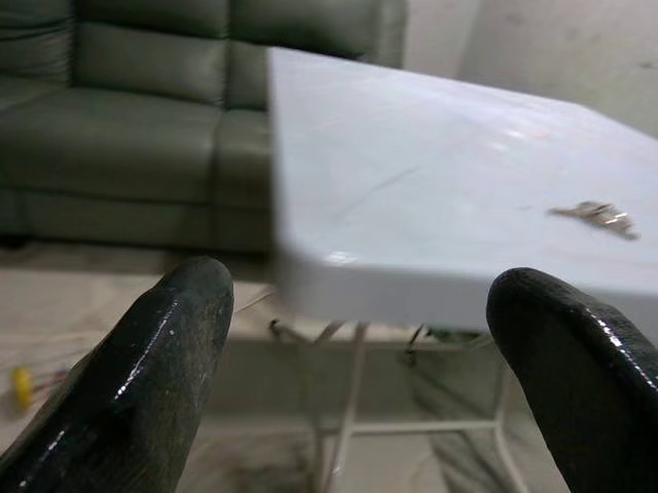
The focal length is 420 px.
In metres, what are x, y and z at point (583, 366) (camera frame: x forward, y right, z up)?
(0.069, 0.041, -0.020)

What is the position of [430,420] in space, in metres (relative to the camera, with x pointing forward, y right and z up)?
(1.003, 0.231, -0.425)

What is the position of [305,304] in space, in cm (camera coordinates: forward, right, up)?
(23.6, -1.6, -3.4)

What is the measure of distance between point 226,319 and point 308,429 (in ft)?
3.029

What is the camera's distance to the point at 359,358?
0.777 meters

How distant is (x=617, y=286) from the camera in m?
0.255

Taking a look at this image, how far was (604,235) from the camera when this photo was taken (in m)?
0.321

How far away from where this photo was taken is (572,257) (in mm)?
279

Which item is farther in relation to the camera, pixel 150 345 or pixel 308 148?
pixel 308 148

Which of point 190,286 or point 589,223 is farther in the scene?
point 589,223

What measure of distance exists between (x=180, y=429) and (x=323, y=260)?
156mm

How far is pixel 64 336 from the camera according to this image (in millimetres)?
1009

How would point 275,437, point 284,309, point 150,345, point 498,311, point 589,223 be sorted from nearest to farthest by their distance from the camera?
point 150,345 < point 498,311 < point 284,309 < point 589,223 < point 275,437

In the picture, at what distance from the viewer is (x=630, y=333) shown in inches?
2.68

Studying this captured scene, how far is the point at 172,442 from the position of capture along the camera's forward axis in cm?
6.8

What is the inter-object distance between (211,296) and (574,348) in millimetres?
69

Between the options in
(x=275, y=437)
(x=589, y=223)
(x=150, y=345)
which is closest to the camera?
(x=150, y=345)

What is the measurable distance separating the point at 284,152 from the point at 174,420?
0.304 meters

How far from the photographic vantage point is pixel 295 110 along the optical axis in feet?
1.581

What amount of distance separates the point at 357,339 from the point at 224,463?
384 millimetres

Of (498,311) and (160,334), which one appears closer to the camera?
(160,334)

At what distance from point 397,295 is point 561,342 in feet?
0.509

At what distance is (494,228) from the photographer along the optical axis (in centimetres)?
29.8
